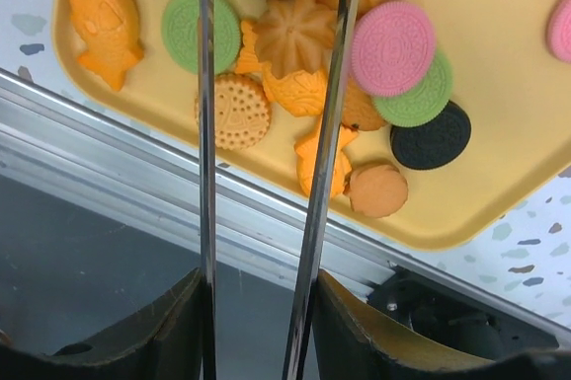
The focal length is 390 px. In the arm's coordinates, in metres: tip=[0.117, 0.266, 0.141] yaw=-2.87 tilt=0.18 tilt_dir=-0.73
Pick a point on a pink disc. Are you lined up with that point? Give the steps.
Pink disc: at (394, 44)
Where the gripper would land: (281, 123)
Error right in the picture ≈ 0.056 m
Error up in the picture ≈ 0.056 m
Picture right, in the arm's axes = (cos(yaw), sin(yaw)) = (cos(-2.87), sin(-2.87)) = (-0.963, -0.268)
Picture up, in the arm's axes = (-sin(yaw), cos(yaw)) = (0.268, -0.963)
Move = error right × picture right + error up × picture up = 0.056 × (-0.963, -0.268) + 0.056 × (0.268, -0.963) = (-0.039, -0.069) m
Target = tip + move = (0.117, 0.266) + (-0.039, -0.069) = (0.078, 0.197) m
Distance to move = √((-0.039)² + (-0.069)²) = 0.079 m
Lined up (within 0.02 m)? 0.079 ≥ 0.02, so no
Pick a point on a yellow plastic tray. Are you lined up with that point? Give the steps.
Yellow plastic tray: at (510, 84)
Where the gripper would land: (281, 123)
Error right in the picture ≈ 0.130 m
Error up in the picture ≈ 0.031 m
Picture right, in the arm's axes = (cos(yaw), sin(yaw)) = (cos(-2.87), sin(-2.87)) = (-0.963, -0.268)
Picture up, in the arm's axes = (-sin(yaw), cos(yaw)) = (0.268, -0.963)
Move = error right × picture right + error up × picture up = 0.130 × (-0.963, -0.268) + 0.031 × (0.268, -0.963) = (-0.117, -0.065) m
Target = tip + move = (0.117, 0.266) + (-0.117, -0.065) = (0.000, 0.201) m
Distance to move = √((-0.117)² + (-0.065)²) = 0.134 m
Lined up (within 0.02 m)? 0.134 ≥ 0.02, so no
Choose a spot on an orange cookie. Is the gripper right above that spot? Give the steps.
Orange cookie: at (242, 106)
Where the gripper would land: (281, 123)
Error right in the picture ≈ -0.023 m
Error up in the picture ≈ 0.015 m
Picture right, in the arm's axes = (cos(yaw), sin(yaw)) = (cos(-2.87), sin(-2.87)) = (-0.963, -0.268)
Picture up, in the arm's axes = (-sin(yaw), cos(yaw)) = (0.268, -0.963)
Move = error right × picture right + error up × picture up = -0.023 × (-0.963, -0.268) + 0.015 × (0.268, -0.963) = (0.026, -0.008) m
Target = tip + move = (0.117, 0.266) + (0.026, -0.008) = (0.143, 0.258) m
Distance to move = √(0.026² + (-0.008)²) = 0.027 m
Lined up (within 0.02 m)? 0.027 ≥ 0.02, so no
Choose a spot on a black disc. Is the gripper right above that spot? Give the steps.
Black disc: at (427, 146)
Where the gripper would land: (281, 123)
Error right in the picture ≈ 0.091 m
Error up in the picture ≈ -0.006 m
Picture right, in the arm's axes = (cos(yaw), sin(yaw)) = (cos(-2.87), sin(-2.87)) = (-0.963, -0.268)
Picture up, in the arm's axes = (-sin(yaw), cos(yaw)) = (0.268, -0.963)
Move = error right × picture right + error up × picture up = 0.091 × (-0.963, -0.268) + (-0.006) × (0.268, -0.963) = (-0.089, -0.019) m
Target = tip + move = (0.117, 0.266) + (-0.089, -0.019) = (0.028, 0.247) m
Distance to move = √((-0.089)² + (-0.019)²) = 0.091 m
Lined up (within 0.02 m)? 0.091 ≥ 0.02, so no
